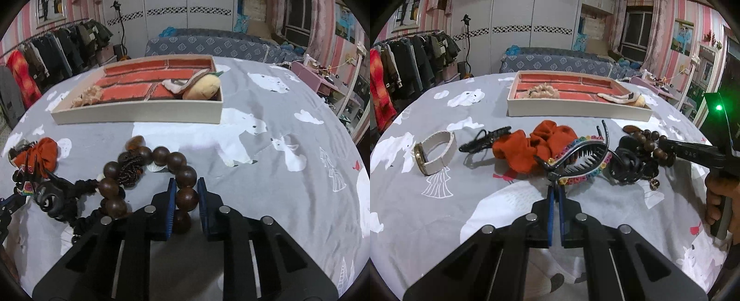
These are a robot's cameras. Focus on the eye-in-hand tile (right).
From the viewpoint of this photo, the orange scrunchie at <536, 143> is 15.1 cm away.
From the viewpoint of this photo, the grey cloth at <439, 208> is 10.9 cm away.
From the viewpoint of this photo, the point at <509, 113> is 24.3 cm away.
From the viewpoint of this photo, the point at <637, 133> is 21.2 cm away.
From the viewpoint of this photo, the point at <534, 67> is 129.5 cm away.
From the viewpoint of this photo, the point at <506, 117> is 24.7 cm away.
